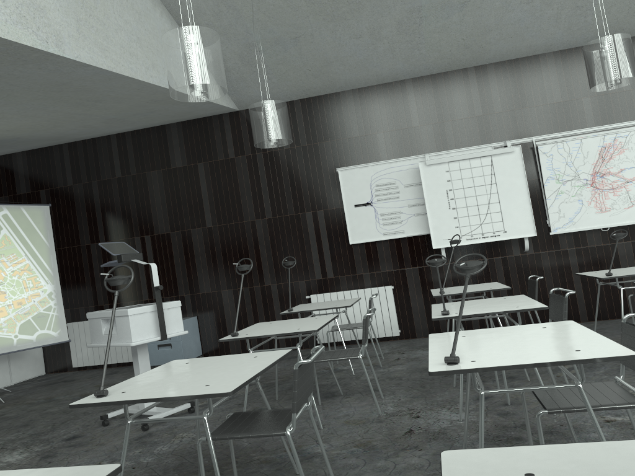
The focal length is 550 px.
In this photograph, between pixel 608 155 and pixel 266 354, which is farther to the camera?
pixel 608 155

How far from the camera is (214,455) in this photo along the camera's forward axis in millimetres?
2185

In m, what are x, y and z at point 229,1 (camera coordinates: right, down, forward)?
(-0.90, -2.40, 5.58)

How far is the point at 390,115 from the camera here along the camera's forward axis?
276 inches

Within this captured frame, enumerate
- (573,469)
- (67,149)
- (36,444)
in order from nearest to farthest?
(573,469) → (36,444) → (67,149)

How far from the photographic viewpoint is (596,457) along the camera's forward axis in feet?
3.49

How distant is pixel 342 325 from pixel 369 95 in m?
3.09

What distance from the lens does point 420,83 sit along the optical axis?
22.8ft

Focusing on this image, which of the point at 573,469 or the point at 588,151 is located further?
the point at 588,151

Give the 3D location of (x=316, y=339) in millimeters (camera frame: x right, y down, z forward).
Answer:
(-12, 1300, 7049)

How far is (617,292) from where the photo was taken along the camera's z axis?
21.0 feet

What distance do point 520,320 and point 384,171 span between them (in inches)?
147

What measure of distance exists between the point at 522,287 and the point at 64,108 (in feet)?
17.9

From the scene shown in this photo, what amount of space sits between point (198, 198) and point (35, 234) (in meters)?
2.08

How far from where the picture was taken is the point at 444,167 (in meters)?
6.61

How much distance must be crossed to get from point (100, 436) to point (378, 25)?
4.87 metres

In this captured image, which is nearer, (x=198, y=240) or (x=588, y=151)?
(x=588, y=151)

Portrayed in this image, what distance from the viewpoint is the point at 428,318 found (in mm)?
6826

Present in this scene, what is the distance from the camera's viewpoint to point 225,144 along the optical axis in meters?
7.42

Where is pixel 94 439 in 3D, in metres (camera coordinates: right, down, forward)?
(-1.67, 1.51, 4.12)

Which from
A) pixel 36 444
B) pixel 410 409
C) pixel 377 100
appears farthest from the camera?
pixel 377 100

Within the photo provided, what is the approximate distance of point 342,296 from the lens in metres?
6.96

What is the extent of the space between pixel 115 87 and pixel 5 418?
331 centimetres
